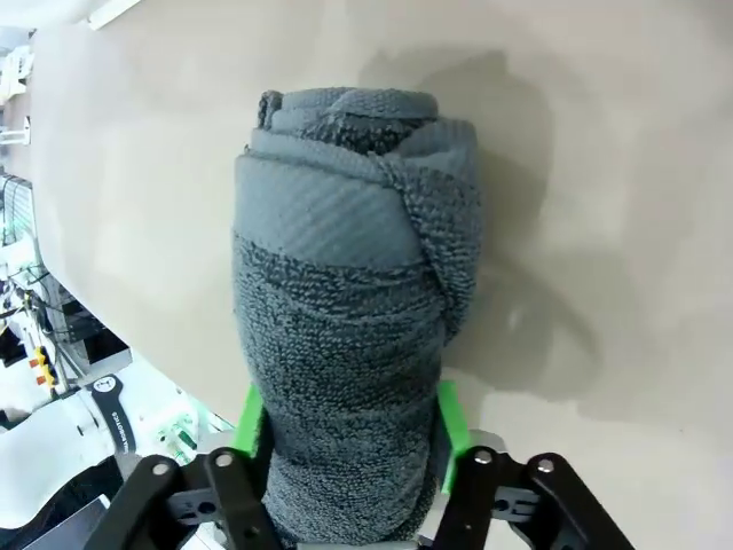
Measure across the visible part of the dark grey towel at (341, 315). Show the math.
Actual size ≈ 6.3 cm
Edges: (236, 315), (464, 315)
Apparent size = 464 - 236 = 228 px
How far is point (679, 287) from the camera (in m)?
0.11
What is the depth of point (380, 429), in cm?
11.1
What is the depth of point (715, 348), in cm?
10.5
